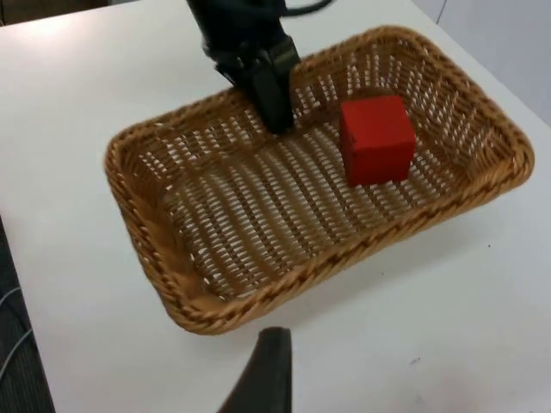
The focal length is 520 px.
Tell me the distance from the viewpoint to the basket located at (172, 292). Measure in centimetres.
38.3 centimetres

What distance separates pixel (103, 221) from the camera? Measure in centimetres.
56.4 centimetres

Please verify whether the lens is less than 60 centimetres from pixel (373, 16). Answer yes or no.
no

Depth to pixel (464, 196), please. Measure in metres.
0.427 metres

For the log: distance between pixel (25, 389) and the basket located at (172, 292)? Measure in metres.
1.049 metres

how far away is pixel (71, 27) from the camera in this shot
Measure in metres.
0.754 metres

